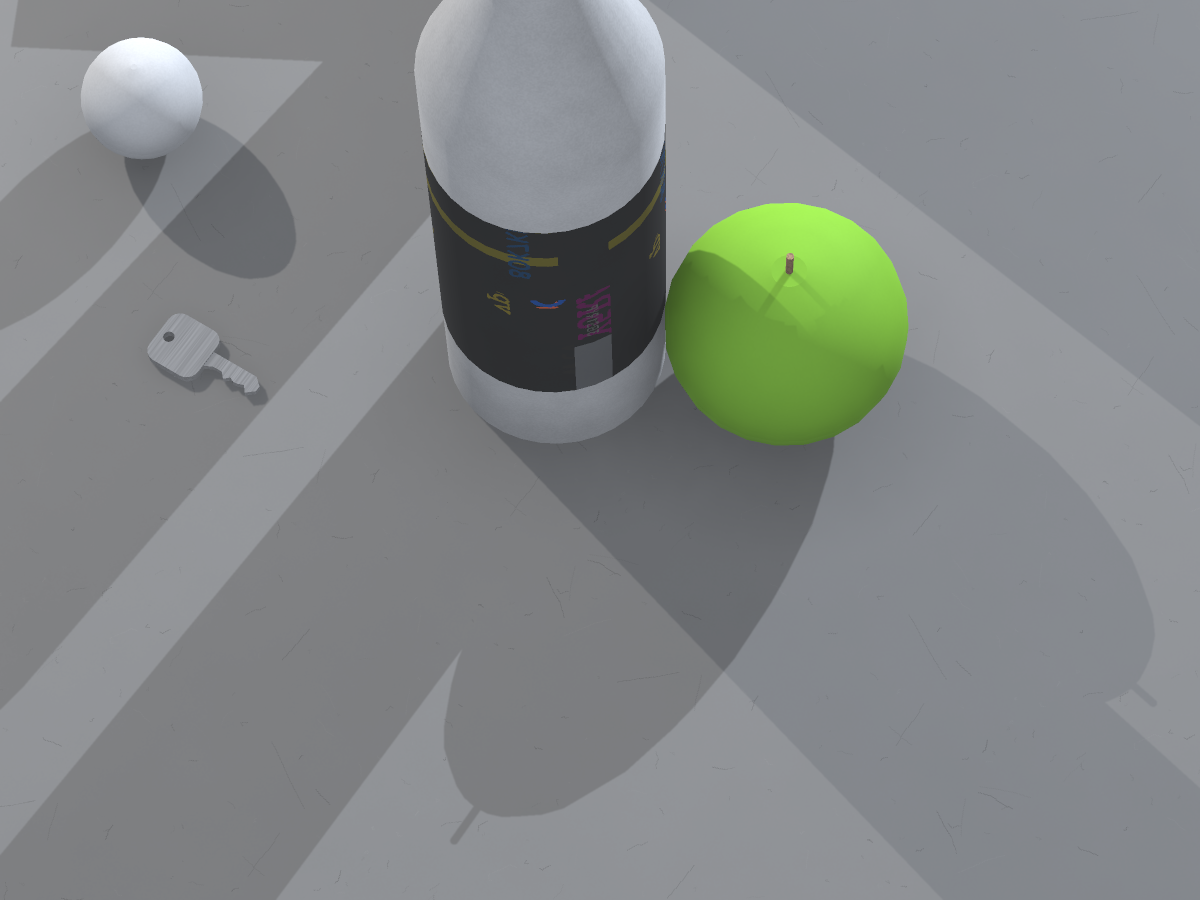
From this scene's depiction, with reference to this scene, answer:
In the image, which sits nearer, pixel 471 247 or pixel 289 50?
pixel 471 247

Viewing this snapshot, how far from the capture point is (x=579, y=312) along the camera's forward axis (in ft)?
3.903

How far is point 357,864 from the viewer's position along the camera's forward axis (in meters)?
1.211

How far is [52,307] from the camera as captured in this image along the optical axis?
4.267 feet

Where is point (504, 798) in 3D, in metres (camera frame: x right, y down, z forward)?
(-0.031, 0.115, 1.220)

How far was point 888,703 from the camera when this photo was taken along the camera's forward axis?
1232 mm

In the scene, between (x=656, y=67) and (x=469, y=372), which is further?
(x=469, y=372)

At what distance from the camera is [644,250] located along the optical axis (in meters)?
1.183

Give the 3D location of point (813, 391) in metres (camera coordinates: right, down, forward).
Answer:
(0.070, -0.019, 1.218)

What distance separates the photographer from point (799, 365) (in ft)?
3.980

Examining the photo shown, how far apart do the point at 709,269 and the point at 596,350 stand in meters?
0.047

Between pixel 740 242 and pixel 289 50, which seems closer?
pixel 740 242

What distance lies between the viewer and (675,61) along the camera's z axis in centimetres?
133.9

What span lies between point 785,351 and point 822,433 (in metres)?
0.040

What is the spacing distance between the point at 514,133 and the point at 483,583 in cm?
20.9

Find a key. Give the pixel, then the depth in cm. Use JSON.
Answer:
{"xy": [195, 353], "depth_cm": 128.8}

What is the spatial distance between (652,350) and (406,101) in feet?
0.490

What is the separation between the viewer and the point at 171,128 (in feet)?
4.259
